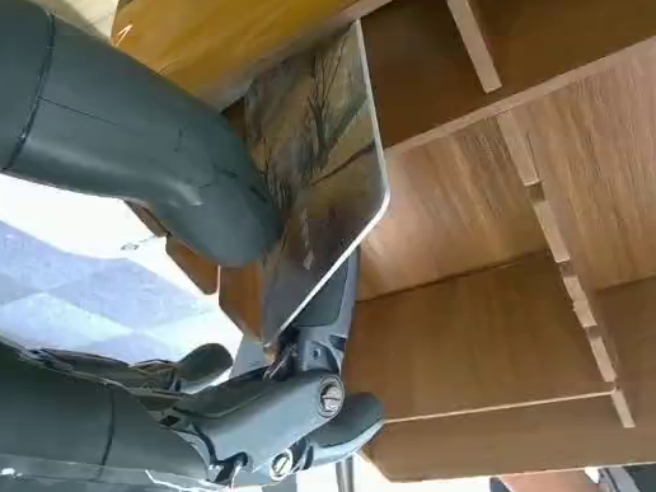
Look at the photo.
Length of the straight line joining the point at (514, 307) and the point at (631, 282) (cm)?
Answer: 4.9
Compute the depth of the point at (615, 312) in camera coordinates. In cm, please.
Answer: 22.2
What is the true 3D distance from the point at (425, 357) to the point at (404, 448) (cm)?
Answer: 4.4
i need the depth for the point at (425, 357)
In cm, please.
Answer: 22.5
